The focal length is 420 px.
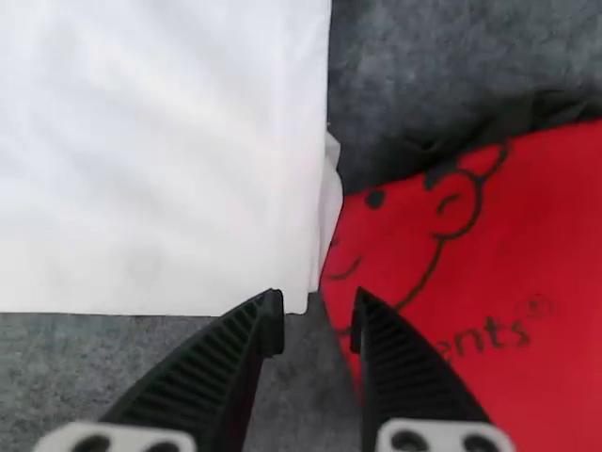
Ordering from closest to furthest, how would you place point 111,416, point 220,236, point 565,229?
point 111,416, point 565,229, point 220,236

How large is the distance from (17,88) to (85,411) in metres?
0.146

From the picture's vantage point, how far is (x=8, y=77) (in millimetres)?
163

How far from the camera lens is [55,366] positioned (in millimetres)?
195

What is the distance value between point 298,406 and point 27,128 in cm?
17.2

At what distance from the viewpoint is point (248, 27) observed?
167mm

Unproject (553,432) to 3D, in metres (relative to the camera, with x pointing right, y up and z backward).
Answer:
(0.100, -0.085, -0.174)

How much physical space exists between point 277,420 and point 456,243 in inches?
4.96

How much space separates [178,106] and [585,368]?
0.192m

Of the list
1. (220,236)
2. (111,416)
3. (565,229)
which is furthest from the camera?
(220,236)

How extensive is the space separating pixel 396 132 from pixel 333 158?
0.029m

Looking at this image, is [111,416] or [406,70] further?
[406,70]

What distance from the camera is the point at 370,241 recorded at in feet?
0.551

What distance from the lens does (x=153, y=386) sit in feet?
0.286

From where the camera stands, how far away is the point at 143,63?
0.547 ft

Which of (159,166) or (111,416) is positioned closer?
(111,416)

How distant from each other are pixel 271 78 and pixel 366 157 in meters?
0.052

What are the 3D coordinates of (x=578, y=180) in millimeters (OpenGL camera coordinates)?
(98, 17, -155)

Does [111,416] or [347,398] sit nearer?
[111,416]

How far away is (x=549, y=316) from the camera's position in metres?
0.165

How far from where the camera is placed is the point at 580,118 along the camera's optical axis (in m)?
0.163

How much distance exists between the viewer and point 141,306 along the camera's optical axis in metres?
0.191

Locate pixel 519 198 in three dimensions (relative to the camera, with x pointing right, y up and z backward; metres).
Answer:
(0.078, 0.010, -0.158)
